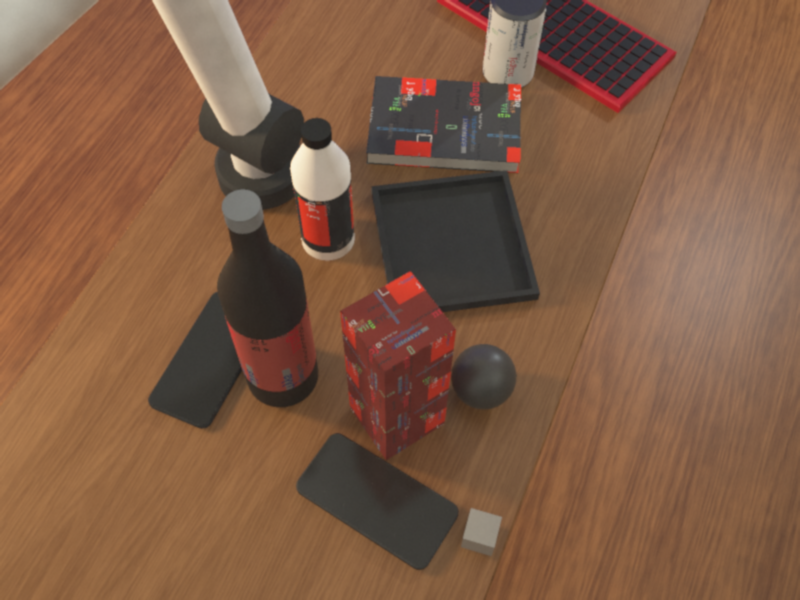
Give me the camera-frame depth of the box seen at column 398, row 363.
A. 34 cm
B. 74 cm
B
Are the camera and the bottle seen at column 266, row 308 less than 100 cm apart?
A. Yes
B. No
A
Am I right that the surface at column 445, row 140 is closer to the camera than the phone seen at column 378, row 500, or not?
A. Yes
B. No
B
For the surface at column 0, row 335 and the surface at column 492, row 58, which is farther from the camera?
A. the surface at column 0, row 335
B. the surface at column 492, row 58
A
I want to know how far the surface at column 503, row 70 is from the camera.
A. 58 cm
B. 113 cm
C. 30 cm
B
